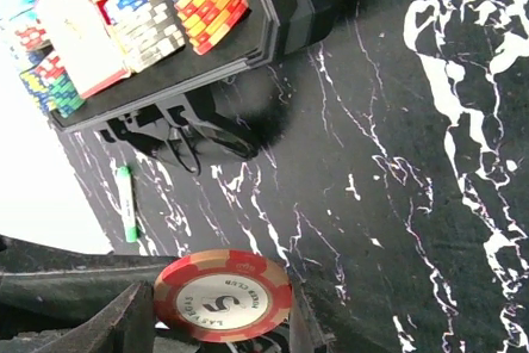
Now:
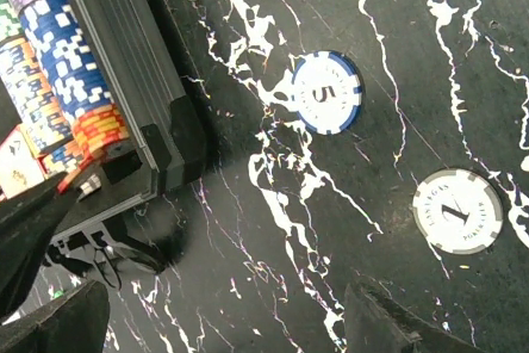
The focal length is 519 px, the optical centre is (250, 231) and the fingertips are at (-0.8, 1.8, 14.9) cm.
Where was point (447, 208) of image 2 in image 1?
out of view
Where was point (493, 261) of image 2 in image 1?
out of view
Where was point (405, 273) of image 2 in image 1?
out of view
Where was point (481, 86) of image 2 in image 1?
out of view
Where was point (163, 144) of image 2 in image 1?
out of view
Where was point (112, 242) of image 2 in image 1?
[195, 120]
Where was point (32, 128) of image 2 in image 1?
out of view
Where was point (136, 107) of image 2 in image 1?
out of view
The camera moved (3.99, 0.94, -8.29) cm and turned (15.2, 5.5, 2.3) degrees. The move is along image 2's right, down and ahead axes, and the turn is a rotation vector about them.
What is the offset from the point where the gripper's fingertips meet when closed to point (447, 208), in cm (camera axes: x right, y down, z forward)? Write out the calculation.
Match in image 1: out of view, so can't triangulate
Depth by eye ≈ 23.1 cm
Right of the camera = (x - centre x) * depth / focal length = (447 - 250) * 23.1 / 519 = 8.8 cm
Down from the camera = (y - centre y) * depth / focal length = (208 - 231) * 23.1 / 519 = -1.0 cm
Offset = (right, down, depth) - fingertips = (8.8, -1.0, 23.1) - (-0.8, 1.8, 14.9) = (9.6, -2.8, 8.2) cm
Would the fingertips close on that exact spot? no
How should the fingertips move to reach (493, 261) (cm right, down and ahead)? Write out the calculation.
Match in image 1: out of view, so can't triangulate
Depth by eye ≈ 22.8 cm
Right of the camera = (x - centre x) * depth / focal length = (493 - 250) * 22.8 / 519 = 10.7 cm
Down from the camera = (y - centre y) * depth / focal length = (261 - 231) * 22.8 / 519 = 1.3 cm
Offset = (right, down, depth) - fingertips = (10.7, 1.3, 22.8) - (-0.8, 1.8, 14.9) = (11.5, -0.5, 7.9) cm
Would the fingertips close on that exact spot? no
